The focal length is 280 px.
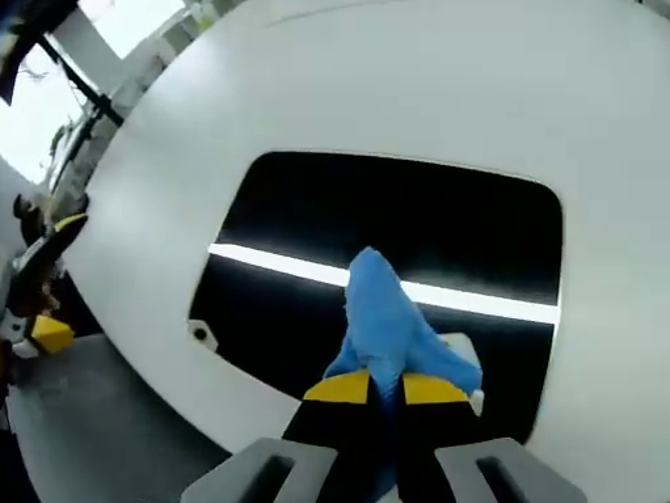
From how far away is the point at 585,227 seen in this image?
4.60 inches

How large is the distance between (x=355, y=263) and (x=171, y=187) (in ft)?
0.82

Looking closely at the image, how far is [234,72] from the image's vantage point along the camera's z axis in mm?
337

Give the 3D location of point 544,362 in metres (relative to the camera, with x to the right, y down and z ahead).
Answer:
(0.102, 0.056, 0.100)

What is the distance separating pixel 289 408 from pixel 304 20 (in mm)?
531

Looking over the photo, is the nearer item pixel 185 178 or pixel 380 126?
pixel 380 126

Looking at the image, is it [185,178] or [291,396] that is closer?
[291,396]

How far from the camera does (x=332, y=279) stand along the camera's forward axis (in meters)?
0.16

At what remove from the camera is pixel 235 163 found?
23.6 cm

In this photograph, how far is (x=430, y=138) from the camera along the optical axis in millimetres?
175

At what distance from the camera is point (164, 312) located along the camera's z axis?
205 mm

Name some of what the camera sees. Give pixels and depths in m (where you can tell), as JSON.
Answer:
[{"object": "mirror", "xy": [331, 208]}, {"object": "white table", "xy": [488, 72], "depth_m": 0.183}, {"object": "blue cleaning cloth", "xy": [390, 334], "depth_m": 0.111}]

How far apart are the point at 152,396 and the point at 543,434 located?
11.32 inches

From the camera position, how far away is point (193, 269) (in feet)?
0.68

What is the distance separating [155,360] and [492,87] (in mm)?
373

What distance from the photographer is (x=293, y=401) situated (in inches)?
5.63

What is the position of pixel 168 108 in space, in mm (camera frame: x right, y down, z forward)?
(-315, -256, 391)

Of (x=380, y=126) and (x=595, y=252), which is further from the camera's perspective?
(x=380, y=126)
